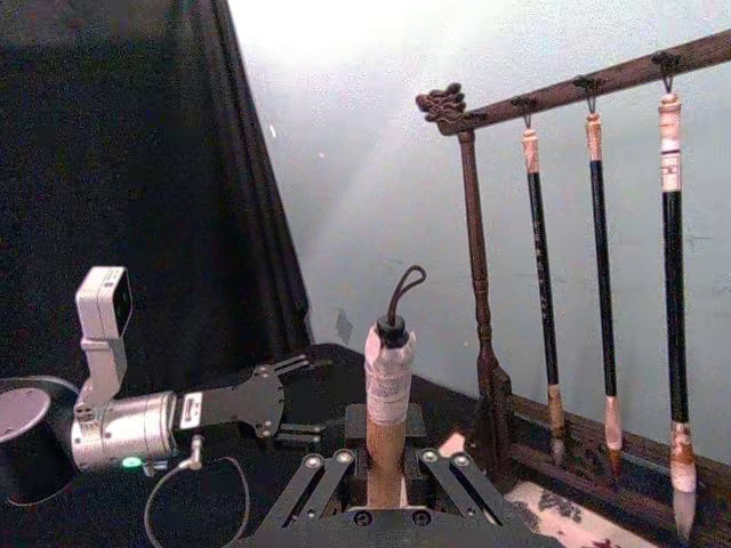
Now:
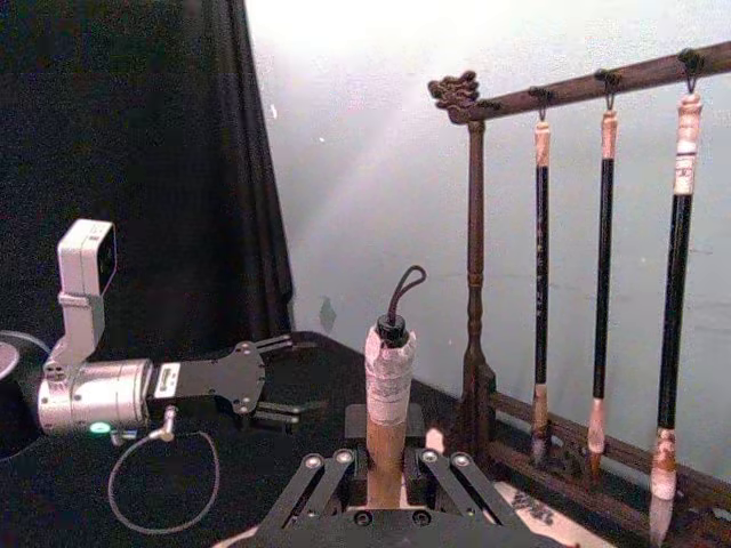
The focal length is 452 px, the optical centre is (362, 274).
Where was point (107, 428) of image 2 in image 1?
[139, 462]
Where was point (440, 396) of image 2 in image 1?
[462, 402]
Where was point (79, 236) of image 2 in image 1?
[94, 284]
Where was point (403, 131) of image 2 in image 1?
[399, 142]
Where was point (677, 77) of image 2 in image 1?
[654, 76]
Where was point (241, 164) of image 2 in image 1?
[245, 187]
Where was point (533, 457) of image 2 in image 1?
[555, 456]
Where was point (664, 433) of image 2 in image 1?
[678, 427]
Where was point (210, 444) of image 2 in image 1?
[238, 469]
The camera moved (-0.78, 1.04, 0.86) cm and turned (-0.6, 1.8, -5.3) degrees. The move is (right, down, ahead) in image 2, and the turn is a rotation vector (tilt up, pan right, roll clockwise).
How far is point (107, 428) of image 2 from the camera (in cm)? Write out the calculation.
In image 1: (139, 462)
Lens distortion: small
With the camera's turn undone = (139, 462) rotated by (0.6, -1.8, 5.3) degrees = (106, 437)
Parallax in y = 437 − 428 = 9 px, too small to triangulate
Depth ≈ 36.3 cm
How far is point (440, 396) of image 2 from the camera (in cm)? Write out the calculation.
In image 1: (462, 402)
Lens distortion: small
With the camera's turn undone = (462, 402) rotated by (0.6, -1.8, 5.3) degrees = (435, 404)
Parallax in y = 404 − 396 = 8 px, too small to triangulate
Depth ≈ 60.7 cm
